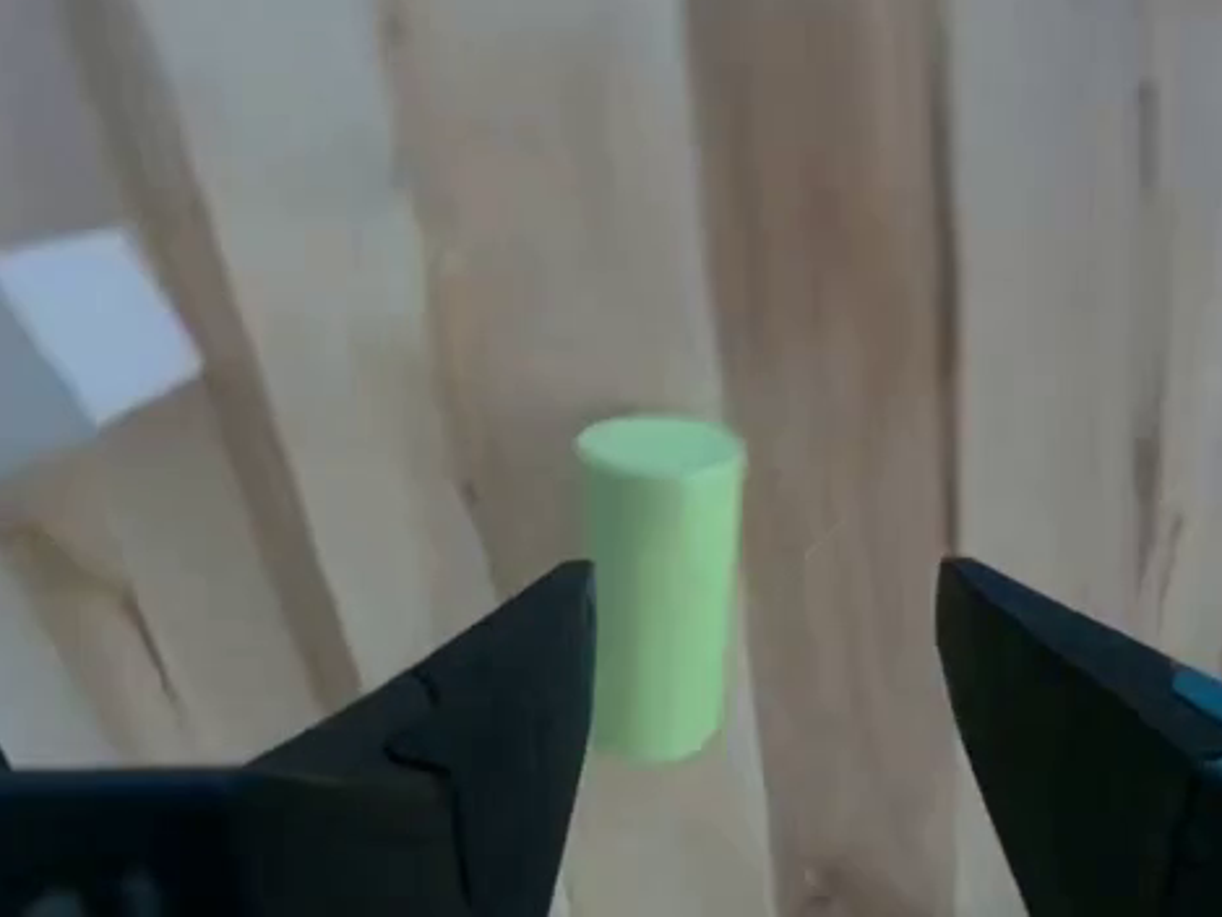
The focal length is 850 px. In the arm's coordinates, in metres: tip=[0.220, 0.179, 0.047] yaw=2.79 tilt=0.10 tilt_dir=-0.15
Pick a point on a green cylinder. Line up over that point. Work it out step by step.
Green cylinder: at (660, 459)
Going straight down, the gripper lands at: (776, 441)
Gap right in the picture ≈ -0.020 m
Gap up in the picture ≈ 0.002 m
Picture right, in the arm's axes = (cos(yaw), sin(yaw)) = (cos(2.79), sin(2.79)) = (-0.939, 0.344)
Picture up, in the arm's axes = (-sin(yaw), cos(yaw)) = (-0.344, -0.939)
Move = gap right × picture right + gap up × picture up = -0.020 × (-0.939, 0.344) + 0.002 × (-0.344, -0.939) = (0.018, -0.009) m
Goal = tip + move = (0.220, 0.179) + (0.018, -0.009) = (0.238, 0.170) m
Distance to move = √(0.018² + (-0.009)²) = 0.02012 m
Lined up before the move (within 0.02 m)? 0.02012 ≥ 0.02, so no
